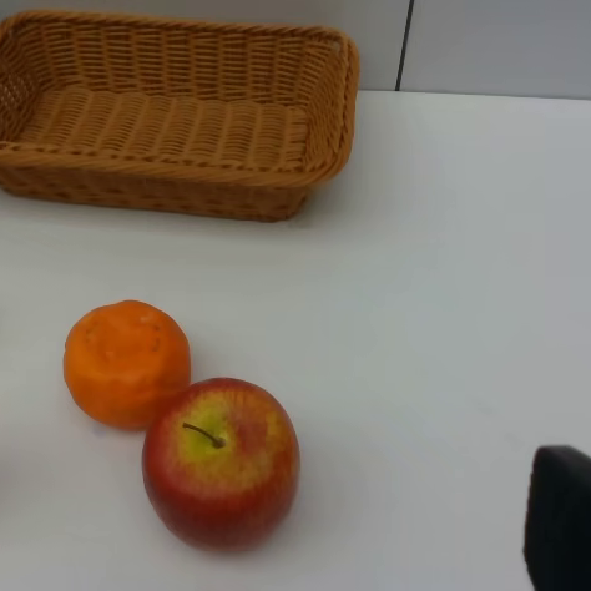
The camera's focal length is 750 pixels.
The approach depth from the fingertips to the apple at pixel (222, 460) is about 19.0 centimetres.
